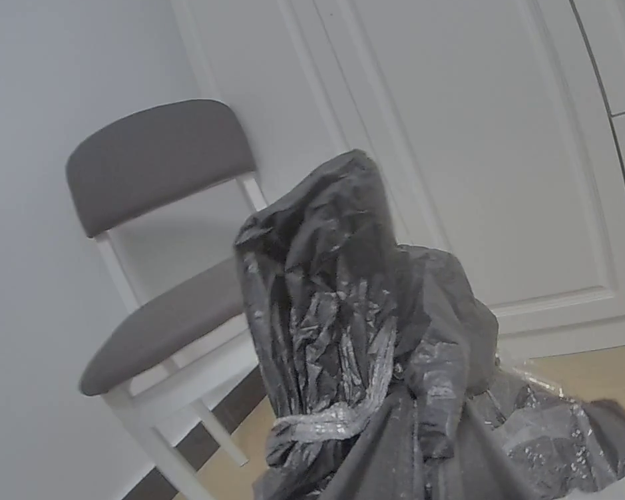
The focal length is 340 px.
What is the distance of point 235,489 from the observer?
0.72 metres

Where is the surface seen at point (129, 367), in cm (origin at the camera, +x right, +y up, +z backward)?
(-20.2, -12.6, -36.6)

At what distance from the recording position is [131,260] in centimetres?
87.9

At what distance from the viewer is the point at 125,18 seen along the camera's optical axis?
82.0 cm

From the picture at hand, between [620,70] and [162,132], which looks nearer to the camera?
[620,70]

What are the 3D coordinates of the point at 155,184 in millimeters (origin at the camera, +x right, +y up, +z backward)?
(-329, 127, -710)

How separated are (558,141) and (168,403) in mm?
637

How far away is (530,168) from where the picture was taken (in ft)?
1.50

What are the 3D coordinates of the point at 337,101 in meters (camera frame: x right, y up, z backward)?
(0.037, 0.276, -0.617)

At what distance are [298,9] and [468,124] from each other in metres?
0.40

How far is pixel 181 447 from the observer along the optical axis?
33.03 inches

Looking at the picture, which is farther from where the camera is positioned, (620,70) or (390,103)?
(390,103)

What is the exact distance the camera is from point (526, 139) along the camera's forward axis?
1.451ft

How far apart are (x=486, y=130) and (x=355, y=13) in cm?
31.0

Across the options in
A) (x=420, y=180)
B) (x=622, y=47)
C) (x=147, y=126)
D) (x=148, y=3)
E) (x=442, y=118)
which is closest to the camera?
(x=622, y=47)

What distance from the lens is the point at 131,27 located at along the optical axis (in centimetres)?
80.8

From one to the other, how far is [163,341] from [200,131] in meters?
0.51

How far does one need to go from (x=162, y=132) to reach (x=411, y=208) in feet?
1.79

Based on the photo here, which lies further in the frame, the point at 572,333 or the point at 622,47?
the point at 572,333

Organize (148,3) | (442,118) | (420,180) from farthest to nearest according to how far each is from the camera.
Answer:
(148,3)
(420,180)
(442,118)

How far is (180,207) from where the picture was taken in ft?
3.24

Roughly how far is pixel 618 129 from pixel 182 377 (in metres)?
0.67

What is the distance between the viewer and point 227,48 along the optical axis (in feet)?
2.37
